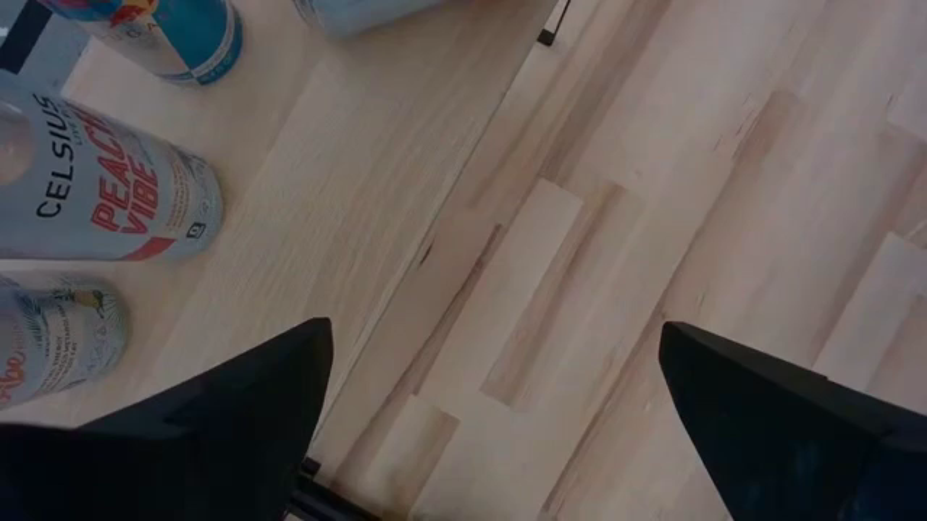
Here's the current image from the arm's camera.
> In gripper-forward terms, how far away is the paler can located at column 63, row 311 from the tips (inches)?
2.9 in
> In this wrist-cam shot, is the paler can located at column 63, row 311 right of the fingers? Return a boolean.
false
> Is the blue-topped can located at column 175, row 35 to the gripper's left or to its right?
left
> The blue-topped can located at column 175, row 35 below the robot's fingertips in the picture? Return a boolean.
false
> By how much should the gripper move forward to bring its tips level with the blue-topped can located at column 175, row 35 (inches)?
4.6 in
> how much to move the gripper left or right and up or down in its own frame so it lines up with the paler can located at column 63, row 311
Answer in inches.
6.9 in left, then 1.1 in down
